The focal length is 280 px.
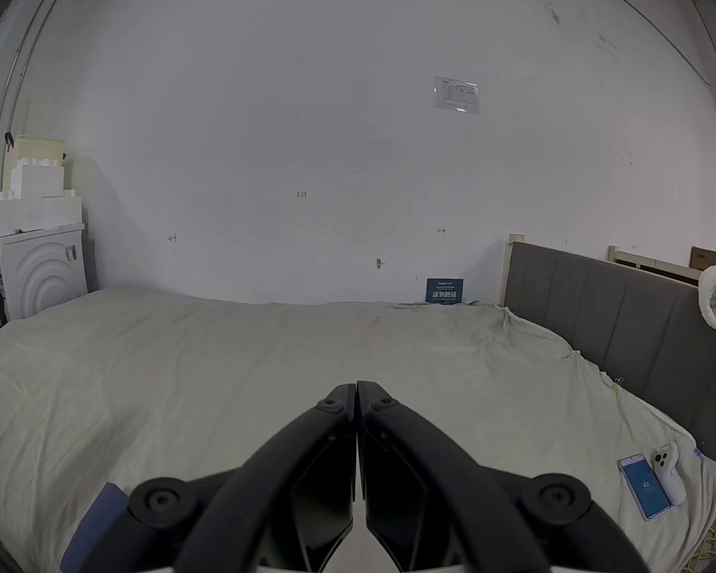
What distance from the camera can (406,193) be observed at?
1123 millimetres

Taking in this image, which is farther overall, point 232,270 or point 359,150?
point 232,270

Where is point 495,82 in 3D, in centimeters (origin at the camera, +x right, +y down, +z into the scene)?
(66.7, -96.6, 98.2)

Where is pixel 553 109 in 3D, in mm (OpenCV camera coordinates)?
(1030, -904, 1010)

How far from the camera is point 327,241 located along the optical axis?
1164 millimetres

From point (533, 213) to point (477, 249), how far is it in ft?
1.188

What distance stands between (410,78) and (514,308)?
1094 millimetres

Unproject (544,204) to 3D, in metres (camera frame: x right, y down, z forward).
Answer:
(0.940, -0.396, 1.147)

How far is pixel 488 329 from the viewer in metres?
0.887

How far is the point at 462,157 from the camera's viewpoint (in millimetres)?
1085

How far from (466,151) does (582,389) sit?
1035mm

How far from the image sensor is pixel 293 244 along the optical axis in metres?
1.161

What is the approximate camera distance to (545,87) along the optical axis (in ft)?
3.202

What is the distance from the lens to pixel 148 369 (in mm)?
553

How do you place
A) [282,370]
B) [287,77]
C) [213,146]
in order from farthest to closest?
[213,146] → [287,77] → [282,370]

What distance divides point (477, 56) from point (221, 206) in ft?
4.652

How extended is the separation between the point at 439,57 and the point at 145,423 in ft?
5.347

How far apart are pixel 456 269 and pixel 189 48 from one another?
1751 mm

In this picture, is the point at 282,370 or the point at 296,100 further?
the point at 296,100

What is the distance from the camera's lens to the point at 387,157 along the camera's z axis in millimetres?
1079

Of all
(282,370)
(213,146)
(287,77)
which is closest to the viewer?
(282,370)

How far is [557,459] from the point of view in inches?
13.57
